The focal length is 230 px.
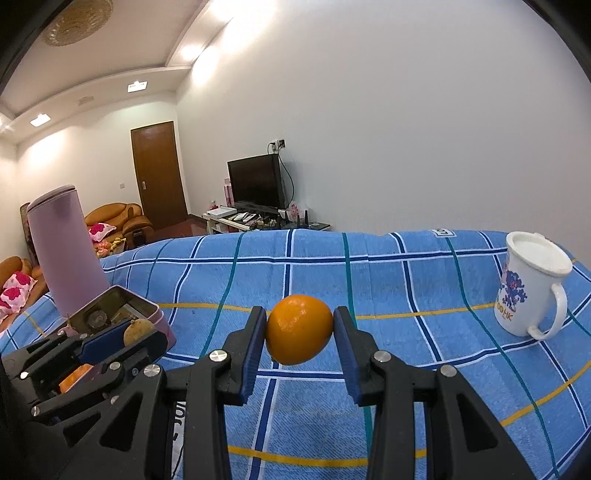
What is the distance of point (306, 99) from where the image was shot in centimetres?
132.7

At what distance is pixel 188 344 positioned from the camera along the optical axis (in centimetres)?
21.9

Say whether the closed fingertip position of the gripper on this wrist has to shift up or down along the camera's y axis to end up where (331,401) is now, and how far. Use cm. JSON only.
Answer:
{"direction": "down", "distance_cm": 8.1}

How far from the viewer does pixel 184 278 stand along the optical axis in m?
0.30

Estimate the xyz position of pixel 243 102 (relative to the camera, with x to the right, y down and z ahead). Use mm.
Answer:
(-525, -1481, 1809)

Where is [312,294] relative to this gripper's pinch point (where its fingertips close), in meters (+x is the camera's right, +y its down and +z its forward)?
(0.016, 0.012, 0.142)

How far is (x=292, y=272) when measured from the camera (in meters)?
0.29

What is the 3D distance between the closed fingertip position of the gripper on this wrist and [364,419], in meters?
0.10

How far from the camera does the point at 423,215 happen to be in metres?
1.07

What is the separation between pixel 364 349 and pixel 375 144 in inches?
51.33

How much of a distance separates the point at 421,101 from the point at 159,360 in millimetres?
1337

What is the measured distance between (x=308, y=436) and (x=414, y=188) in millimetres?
1221

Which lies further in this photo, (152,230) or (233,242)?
(152,230)

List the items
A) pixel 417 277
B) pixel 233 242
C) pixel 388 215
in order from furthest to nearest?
pixel 388 215, pixel 233 242, pixel 417 277

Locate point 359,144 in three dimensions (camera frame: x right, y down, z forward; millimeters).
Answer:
(364, -653, 1200)

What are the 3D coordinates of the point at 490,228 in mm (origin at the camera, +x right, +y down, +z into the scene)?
(934, -127, 800)

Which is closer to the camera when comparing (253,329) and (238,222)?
(253,329)

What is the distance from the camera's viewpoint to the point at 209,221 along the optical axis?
2395 mm

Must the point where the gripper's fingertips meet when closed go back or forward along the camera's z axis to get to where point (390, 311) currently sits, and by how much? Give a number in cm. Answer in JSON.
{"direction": "forward", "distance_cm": 11.0}

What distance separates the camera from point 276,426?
0.435ft

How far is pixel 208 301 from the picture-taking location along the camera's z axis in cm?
26.8

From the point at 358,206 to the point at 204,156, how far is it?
2466 millimetres

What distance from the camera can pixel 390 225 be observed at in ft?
4.10

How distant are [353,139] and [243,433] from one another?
1.42m

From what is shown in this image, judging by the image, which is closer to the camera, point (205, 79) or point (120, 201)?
point (205, 79)

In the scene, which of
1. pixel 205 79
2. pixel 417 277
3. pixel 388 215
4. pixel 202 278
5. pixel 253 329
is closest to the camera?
pixel 253 329

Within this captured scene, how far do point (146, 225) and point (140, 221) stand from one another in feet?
0.51
